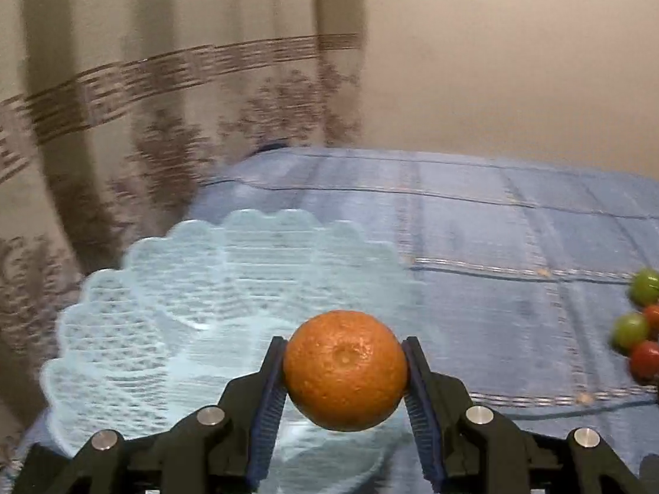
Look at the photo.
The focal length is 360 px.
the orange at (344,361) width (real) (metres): 0.04
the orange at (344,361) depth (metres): 0.10
